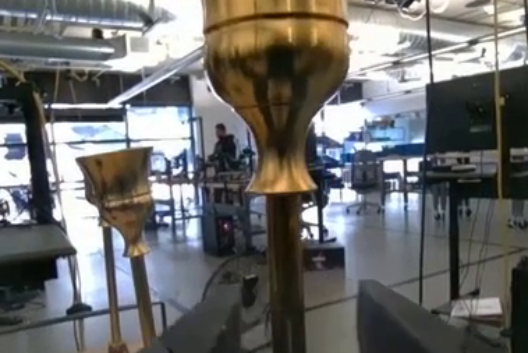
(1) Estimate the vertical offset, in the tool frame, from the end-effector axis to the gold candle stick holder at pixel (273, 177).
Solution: Moving 3.6 cm up aligns it.
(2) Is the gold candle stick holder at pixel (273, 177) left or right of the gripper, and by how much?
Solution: Something like 0.8 cm to the left.
